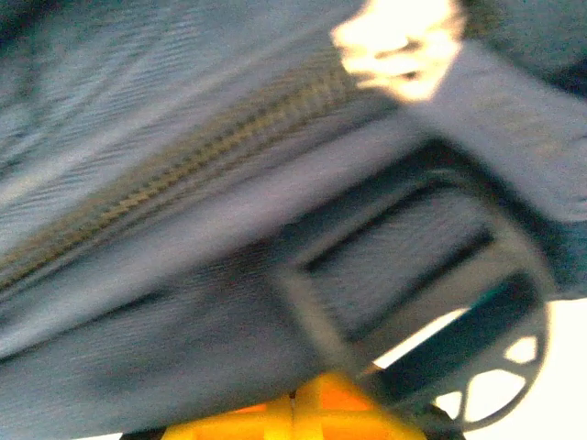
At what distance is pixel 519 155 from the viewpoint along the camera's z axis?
7.6 cm

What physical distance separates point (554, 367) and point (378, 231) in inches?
4.34

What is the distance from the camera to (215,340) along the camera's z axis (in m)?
0.08

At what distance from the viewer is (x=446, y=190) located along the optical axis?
76 mm

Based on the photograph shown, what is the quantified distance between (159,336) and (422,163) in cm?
6.7

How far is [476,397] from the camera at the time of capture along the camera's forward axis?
5.47 inches

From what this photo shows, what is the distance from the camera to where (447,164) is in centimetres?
7.6

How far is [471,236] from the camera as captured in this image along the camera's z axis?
77mm

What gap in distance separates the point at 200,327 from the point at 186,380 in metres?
0.01

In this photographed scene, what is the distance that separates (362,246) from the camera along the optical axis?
0.253 ft

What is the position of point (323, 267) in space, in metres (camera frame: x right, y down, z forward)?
(0.006, 0.009, 0.077)

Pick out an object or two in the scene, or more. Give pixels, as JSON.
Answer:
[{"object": "strap buckle", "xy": [432, 302]}]

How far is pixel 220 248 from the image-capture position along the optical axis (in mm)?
76

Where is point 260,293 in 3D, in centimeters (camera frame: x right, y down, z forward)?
(-0.7, 1.5, 7.8)
